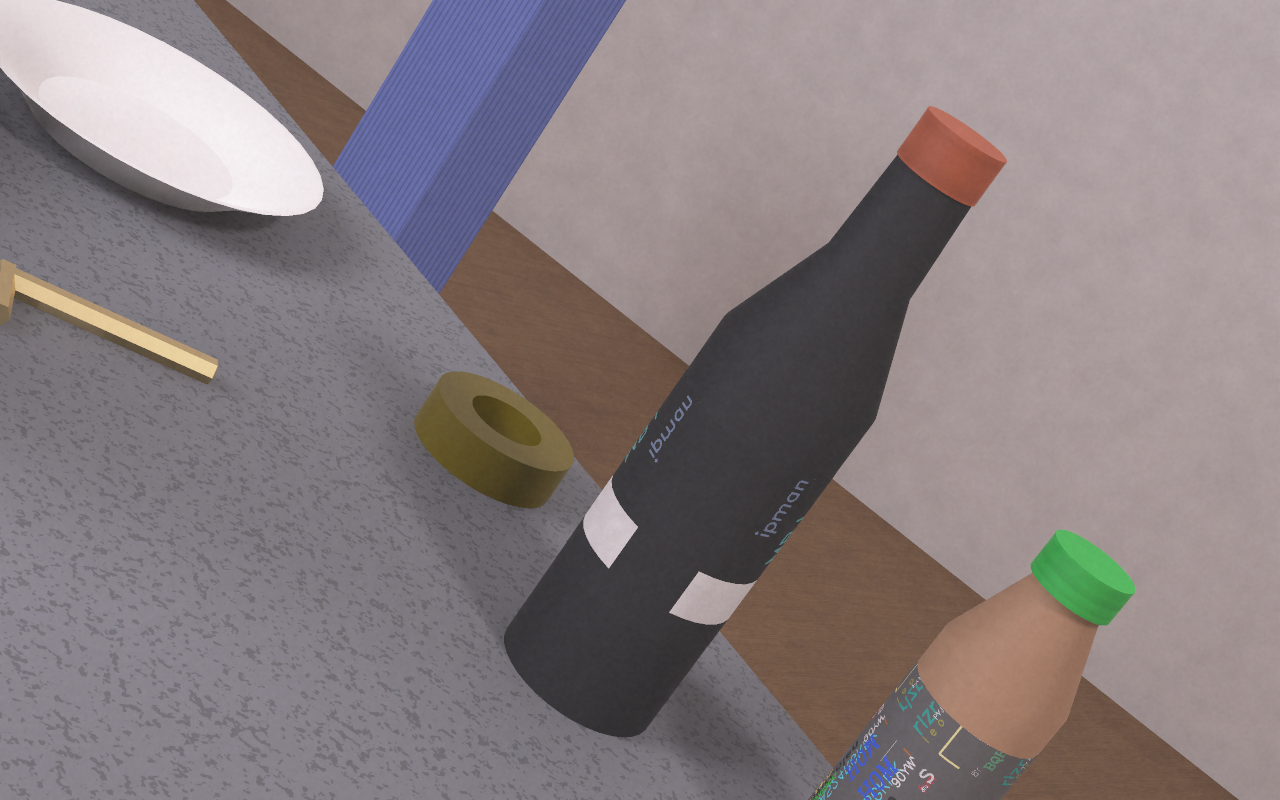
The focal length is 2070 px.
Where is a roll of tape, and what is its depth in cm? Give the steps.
Location: (493, 440)
Opposite edges: (428, 396), (558, 483)
Size in pixels = sqrt((558 - 428)**2 + (483 - 396)**2) = 156 px
Actual size ~ 6.1 cm
Depth = focal length * actual size / size in pixels = 2070 * 6.1 / 156 = 80.9 cm
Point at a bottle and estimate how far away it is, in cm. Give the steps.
Location: (741, 448)
Opposite edges: (551, 706), (974, 131)
Size in pixels = sqrt((974 - 551)**2 + (706 - 131)**2) = 714 px
Actual size ~ 23.4 cm
Depth = focal length * actual size / size in pixels = 2070 * 23.4 / 714 = 67.8 cm
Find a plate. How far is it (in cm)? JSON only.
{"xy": [151, 114], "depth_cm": 92.0}
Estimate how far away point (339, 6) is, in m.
3.993
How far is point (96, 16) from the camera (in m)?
0.930
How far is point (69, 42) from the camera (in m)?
0.911
